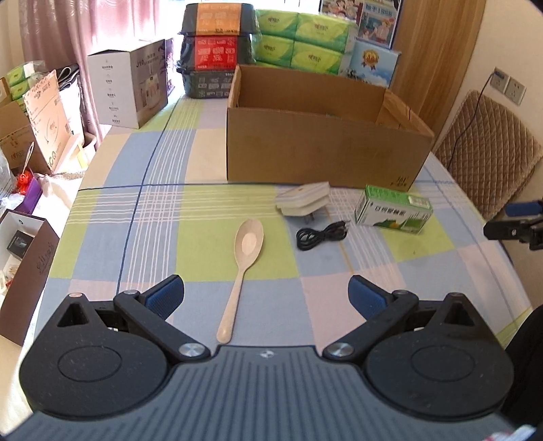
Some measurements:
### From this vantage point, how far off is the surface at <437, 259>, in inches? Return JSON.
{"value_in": 13.0}

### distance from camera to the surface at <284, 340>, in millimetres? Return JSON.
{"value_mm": 241}

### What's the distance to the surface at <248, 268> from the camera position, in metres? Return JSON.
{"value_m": 0.297}

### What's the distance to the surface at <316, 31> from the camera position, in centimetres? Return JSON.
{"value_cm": 47.9}

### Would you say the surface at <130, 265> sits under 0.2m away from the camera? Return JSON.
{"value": false}

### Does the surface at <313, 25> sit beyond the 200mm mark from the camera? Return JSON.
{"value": true}

